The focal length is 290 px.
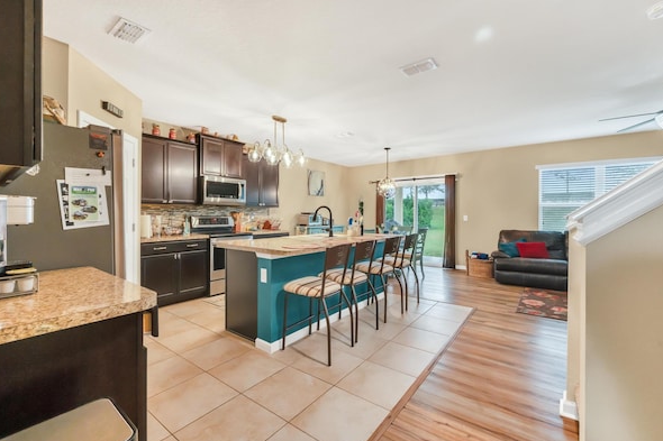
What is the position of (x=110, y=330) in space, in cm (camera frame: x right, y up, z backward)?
(-79, -39, -101)

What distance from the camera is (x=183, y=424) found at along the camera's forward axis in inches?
67.0

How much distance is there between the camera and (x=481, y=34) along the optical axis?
89.1 inches

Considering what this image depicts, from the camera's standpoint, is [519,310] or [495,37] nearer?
[495,37]

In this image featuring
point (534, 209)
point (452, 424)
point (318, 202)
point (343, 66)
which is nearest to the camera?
point (452, 424)

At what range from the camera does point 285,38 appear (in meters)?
2.33

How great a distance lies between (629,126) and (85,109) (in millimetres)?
7240

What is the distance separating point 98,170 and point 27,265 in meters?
0.72

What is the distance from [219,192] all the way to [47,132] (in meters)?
3.41

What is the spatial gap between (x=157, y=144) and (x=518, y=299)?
5762mm

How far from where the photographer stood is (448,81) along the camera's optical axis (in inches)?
121

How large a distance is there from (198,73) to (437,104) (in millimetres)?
2856

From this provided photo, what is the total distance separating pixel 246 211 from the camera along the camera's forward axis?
19.1 feet

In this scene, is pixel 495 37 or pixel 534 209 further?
pixel 534 209

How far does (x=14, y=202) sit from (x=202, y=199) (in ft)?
11.5

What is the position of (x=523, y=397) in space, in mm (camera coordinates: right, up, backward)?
(1337, -1240, -2008)

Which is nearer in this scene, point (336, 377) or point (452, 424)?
point (452, 424)

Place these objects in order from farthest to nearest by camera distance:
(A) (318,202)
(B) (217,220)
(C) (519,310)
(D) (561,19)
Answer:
(A) (318,202) → (B) (217,220) → (C) (519,310) → (D) (561,19)

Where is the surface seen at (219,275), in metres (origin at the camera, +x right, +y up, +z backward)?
(-1.75, -0.86, -4.46)

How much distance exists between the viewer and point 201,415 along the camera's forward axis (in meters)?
1.78

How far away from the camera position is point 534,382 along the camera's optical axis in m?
2.21

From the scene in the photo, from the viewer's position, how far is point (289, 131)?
4.97 meters

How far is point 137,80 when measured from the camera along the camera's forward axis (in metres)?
3.06
